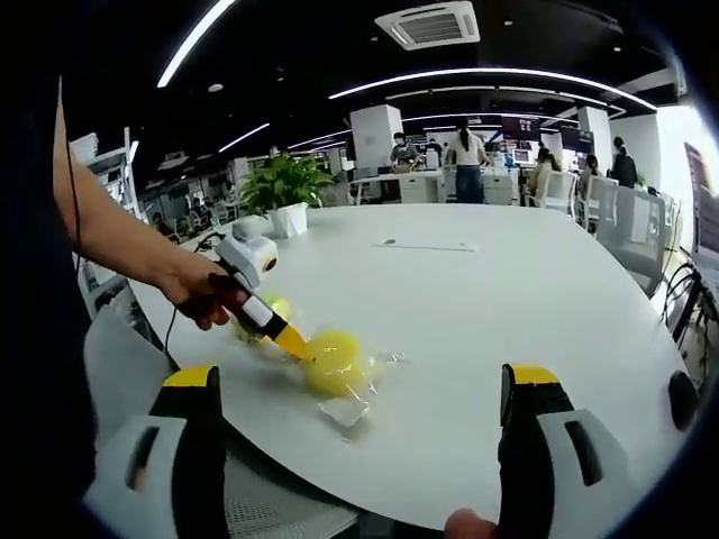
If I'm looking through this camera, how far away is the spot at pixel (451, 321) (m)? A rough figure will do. The depth is 0.33 meters.
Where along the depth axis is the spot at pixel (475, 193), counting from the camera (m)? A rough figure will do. 2.48 meters.
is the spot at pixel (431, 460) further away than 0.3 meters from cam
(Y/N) N
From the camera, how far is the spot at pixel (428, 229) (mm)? Its depth is about 784 millimeters.
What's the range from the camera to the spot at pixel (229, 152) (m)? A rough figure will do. I'd estimate 5.09 meters.
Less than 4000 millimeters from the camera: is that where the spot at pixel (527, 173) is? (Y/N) Y
